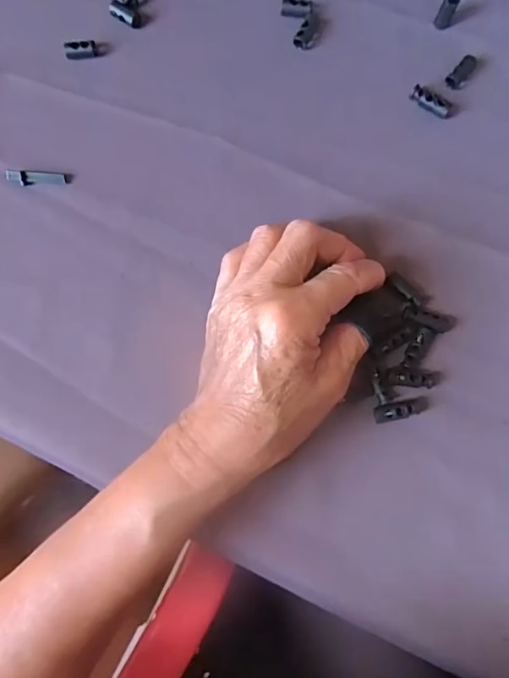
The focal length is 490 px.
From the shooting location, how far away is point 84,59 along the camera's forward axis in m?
0.303

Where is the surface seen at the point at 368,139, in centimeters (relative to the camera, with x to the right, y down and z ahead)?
(6.7, -11.7, 28.5)

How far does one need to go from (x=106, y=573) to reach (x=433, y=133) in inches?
11.58

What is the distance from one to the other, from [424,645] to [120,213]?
30.0cm

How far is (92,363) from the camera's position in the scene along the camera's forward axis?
0.286 meters

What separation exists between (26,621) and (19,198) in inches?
9.20

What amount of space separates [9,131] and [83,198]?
0.213 ft

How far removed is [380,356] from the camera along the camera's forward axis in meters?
0.270

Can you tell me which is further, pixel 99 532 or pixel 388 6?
pixel 388 6

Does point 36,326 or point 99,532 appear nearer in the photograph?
point 99,532

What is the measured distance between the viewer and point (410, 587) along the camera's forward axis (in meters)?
0.266

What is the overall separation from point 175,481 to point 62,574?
0.073 meters

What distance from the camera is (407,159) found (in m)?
0.283

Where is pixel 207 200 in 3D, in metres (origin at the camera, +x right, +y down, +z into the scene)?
(-0.028, -0.082, 0.289)

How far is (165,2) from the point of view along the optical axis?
11.92 inches

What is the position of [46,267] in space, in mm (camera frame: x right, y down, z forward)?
(-126, -43, 295)

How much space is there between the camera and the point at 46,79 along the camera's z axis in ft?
1.002

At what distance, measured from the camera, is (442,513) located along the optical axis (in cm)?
26.6

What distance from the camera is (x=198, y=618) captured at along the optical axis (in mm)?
297

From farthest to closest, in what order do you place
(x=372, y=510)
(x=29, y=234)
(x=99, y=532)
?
(x=29, y=234)
(x=372, y=510)
(x=99, y=532)

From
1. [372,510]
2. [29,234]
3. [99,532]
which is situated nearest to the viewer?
[99,532]

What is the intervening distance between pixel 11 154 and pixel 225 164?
134 mm
